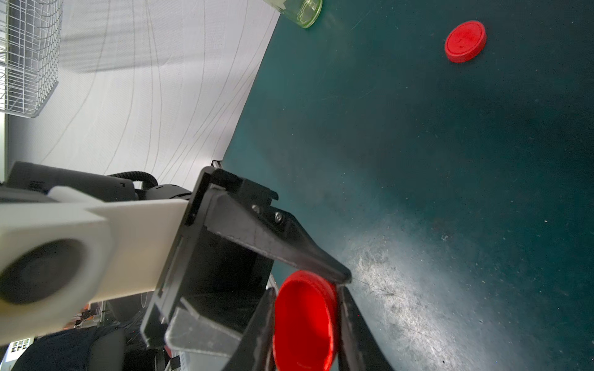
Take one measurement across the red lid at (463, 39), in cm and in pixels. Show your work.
Real span ≈ 3.6 cm
Edge pixels: (453, 29), (478, 54)
Apparent span = √((478 - 453)² + (54 - 29)²) = 35 px
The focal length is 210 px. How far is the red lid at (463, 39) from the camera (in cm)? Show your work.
Distance from the camera = focal length × real span / apparent span = 210 × 3.6 / 35 = 21.6 cm
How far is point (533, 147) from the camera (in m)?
0.18
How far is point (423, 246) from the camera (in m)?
0.22
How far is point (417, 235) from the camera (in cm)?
22.9
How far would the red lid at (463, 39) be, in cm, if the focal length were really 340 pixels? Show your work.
Distance from the camera = focal length × real span / apparent span = 340 × 3.6 / 35 = 35.0 cm
